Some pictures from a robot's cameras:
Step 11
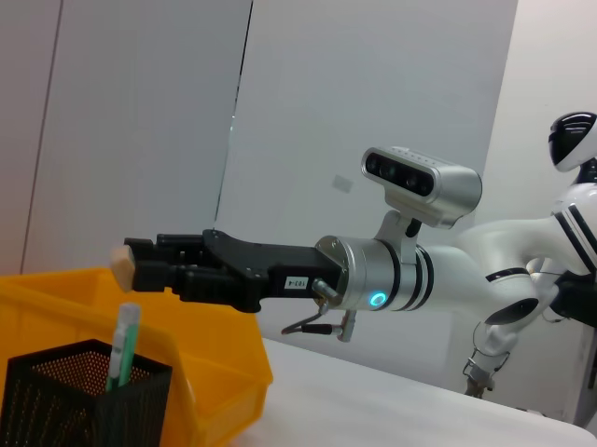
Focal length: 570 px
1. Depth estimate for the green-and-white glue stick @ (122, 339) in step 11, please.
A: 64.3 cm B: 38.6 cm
B
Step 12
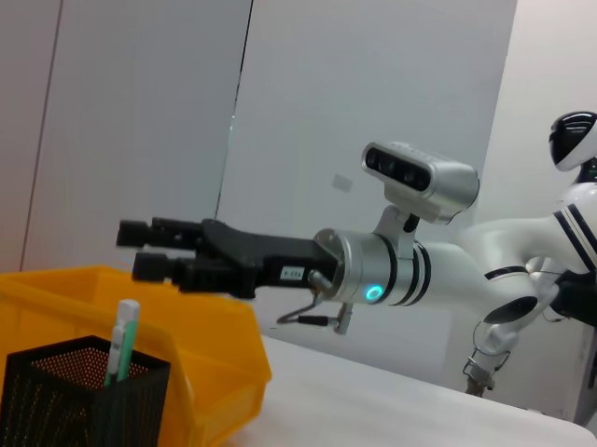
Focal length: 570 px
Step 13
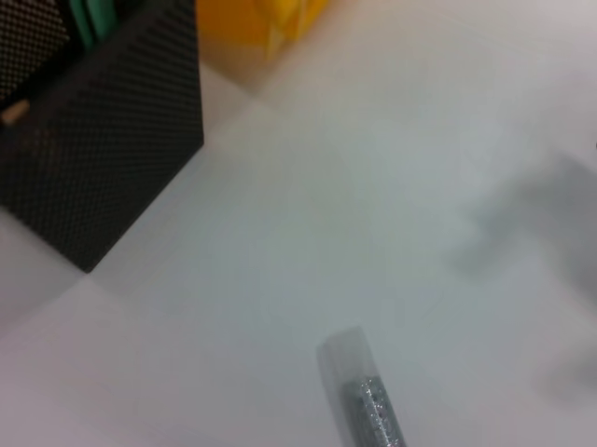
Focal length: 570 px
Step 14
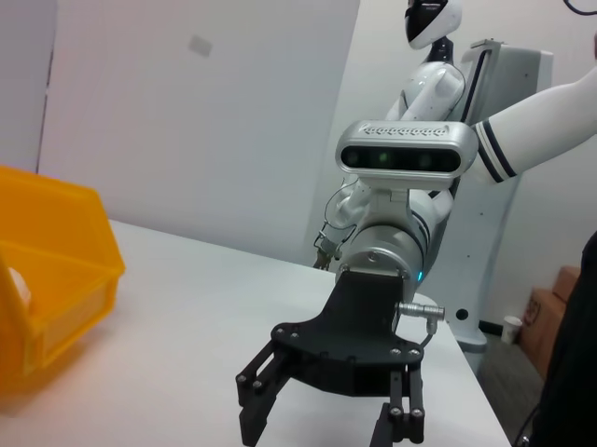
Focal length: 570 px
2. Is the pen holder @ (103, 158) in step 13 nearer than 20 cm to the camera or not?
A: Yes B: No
A
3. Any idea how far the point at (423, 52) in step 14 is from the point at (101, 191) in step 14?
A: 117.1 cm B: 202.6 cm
B
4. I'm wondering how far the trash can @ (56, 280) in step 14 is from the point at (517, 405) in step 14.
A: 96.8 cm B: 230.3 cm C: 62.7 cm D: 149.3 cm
B
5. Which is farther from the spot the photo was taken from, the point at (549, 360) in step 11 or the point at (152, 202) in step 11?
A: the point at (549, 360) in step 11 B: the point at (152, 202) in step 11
A
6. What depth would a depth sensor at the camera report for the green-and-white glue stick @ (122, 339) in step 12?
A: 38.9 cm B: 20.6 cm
A
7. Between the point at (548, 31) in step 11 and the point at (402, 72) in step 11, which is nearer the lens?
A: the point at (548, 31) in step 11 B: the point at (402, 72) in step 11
B
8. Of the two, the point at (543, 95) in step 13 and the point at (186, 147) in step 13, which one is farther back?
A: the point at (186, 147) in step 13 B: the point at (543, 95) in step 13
B
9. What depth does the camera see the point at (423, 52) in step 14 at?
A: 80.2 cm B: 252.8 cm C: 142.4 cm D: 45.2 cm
B
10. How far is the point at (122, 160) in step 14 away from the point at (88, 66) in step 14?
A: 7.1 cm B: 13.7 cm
B
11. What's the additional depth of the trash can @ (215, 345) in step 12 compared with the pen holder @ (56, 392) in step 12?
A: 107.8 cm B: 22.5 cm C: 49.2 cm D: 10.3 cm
B
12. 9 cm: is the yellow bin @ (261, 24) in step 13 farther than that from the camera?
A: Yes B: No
A
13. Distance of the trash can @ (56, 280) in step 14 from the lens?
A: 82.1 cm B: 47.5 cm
B
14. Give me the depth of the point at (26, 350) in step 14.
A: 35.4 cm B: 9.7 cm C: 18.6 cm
A
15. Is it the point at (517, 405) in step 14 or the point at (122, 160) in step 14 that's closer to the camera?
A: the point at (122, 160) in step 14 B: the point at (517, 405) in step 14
A
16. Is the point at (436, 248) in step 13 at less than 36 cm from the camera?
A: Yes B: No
A
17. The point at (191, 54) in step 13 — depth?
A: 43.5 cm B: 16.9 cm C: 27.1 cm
B
